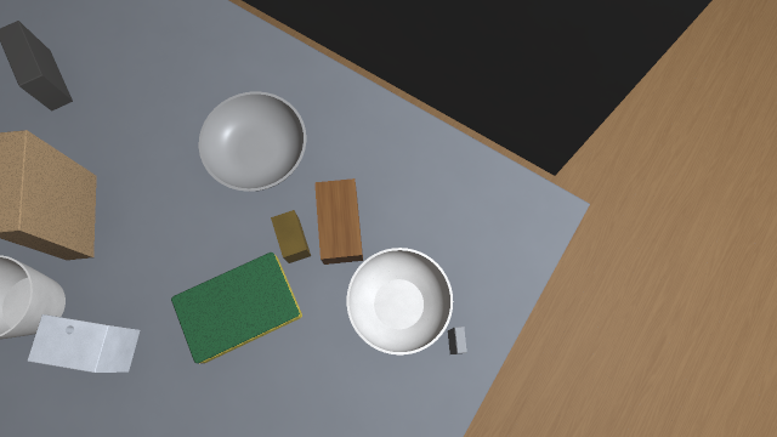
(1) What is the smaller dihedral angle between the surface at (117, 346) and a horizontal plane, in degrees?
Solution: 90°.
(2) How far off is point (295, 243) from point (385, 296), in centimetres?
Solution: 11 cm.
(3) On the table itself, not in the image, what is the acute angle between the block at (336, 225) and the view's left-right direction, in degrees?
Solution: 84°.
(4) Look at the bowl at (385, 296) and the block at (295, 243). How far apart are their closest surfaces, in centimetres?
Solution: 5 cm.
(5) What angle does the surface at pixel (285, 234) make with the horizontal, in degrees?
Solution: 0°.
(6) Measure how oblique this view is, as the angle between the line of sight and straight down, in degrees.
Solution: 15°.
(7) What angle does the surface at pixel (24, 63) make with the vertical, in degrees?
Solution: 90°.
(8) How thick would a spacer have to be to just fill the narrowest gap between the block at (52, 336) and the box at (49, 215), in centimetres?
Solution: 6 cm.
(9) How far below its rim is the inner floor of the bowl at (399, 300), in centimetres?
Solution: 4 cm.
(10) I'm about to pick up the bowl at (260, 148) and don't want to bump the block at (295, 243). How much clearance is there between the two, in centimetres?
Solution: 3 cm.
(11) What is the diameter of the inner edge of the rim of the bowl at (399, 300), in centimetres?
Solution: 10 cm.
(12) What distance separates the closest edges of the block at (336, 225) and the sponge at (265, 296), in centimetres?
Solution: 4 cm.
